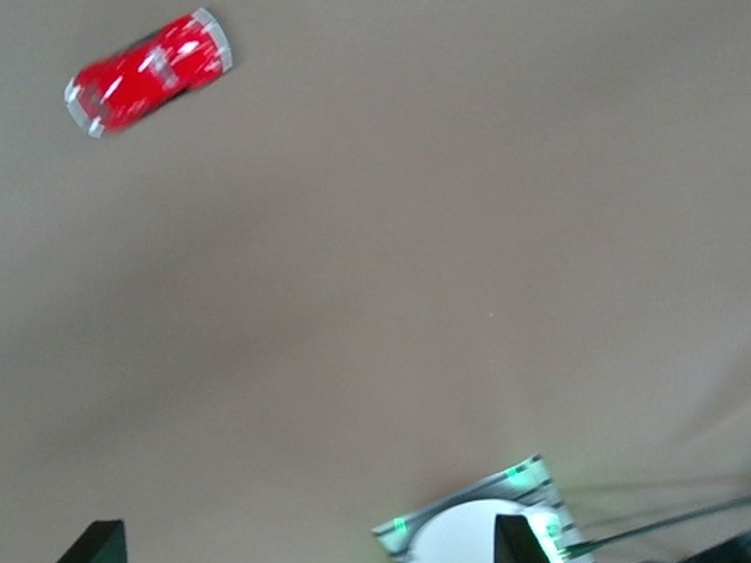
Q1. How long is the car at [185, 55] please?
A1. Roughly 0.128 metres.

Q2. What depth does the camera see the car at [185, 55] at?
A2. Roughly 0.428 metres.

